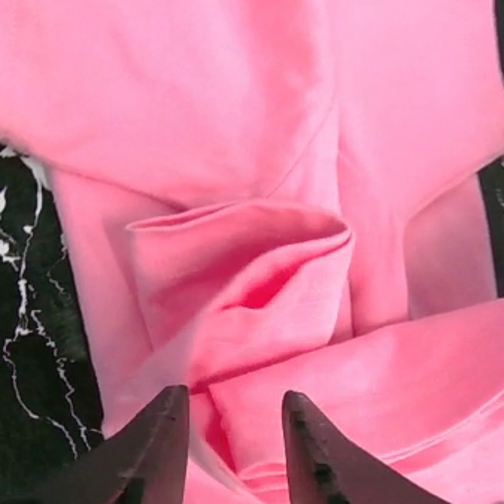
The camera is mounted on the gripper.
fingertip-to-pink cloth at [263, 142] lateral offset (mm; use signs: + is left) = -8
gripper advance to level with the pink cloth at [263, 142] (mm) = 111
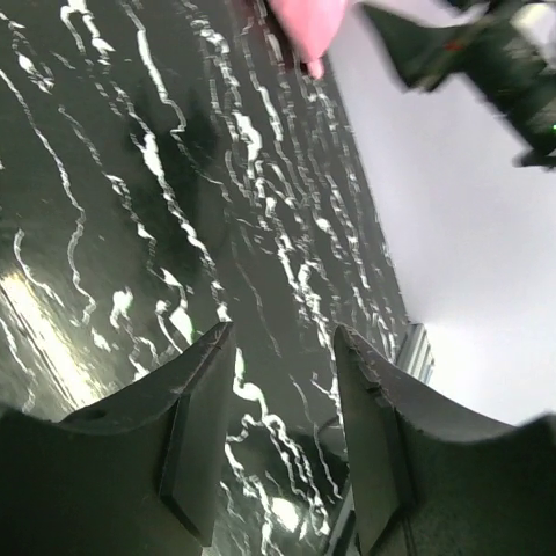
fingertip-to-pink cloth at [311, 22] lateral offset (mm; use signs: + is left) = -20
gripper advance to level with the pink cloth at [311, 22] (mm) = 434
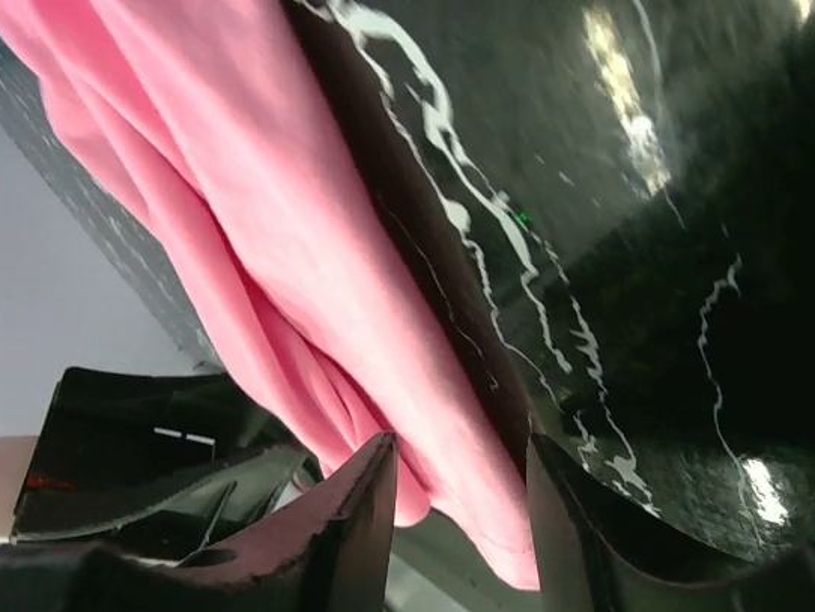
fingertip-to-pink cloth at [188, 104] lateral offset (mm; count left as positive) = 63
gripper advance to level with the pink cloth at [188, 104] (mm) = 54
